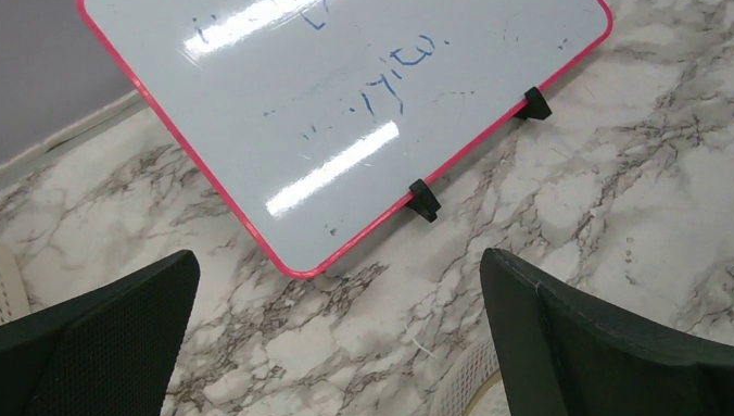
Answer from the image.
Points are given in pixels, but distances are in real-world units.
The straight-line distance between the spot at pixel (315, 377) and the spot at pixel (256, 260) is 12.0 centimetres.
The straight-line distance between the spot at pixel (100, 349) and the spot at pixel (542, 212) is 39.1 centimetres.
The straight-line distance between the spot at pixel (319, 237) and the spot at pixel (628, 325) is 31.0 centimetres.
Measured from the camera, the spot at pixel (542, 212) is 42.1 centimetres away.
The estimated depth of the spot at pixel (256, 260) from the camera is 43.5 centimetres.
